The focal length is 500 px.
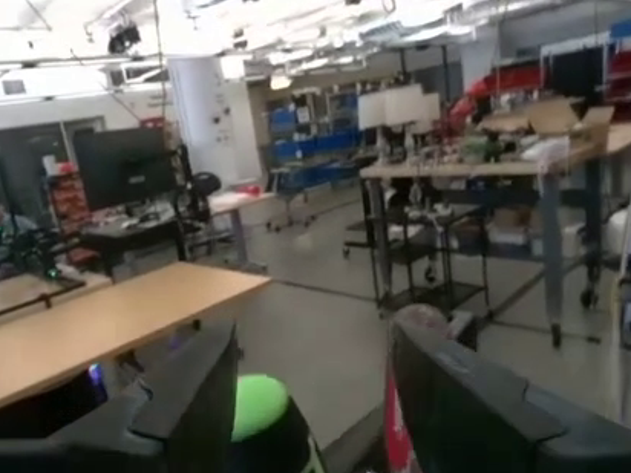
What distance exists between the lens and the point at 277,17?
5.211 meters

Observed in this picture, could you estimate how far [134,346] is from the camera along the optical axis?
1.662 m

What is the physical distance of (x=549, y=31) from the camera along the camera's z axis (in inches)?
201.91

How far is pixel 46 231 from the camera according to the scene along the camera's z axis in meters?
2.645

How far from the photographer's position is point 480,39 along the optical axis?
523.0 cm

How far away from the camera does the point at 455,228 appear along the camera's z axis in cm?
341.9

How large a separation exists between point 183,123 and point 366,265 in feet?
7.865

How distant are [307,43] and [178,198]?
3005mm

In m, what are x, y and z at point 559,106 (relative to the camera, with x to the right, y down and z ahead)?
(1.467, -0.785, 3.158)

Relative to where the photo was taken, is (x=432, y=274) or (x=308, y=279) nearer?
(x=432, y=274)

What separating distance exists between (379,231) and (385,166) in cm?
50.8

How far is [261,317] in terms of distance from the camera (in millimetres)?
3883

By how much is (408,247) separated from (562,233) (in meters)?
1.016

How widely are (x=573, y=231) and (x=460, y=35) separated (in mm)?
2903

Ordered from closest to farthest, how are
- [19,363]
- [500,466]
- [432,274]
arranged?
[500,466]
[19,363]
[432,274]

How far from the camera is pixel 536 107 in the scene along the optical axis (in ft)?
10.470

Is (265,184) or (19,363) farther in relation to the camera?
(265,184)

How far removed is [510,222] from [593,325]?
77.5 centimetres

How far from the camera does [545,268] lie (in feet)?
10.049

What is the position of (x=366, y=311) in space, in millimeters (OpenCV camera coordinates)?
(374, 567, 3765)

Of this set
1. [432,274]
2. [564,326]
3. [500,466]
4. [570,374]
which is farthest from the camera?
[432,274]

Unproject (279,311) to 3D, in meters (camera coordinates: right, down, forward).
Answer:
(-0.300, 0.608, 3.985)

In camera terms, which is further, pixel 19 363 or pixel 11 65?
pixel 11 65
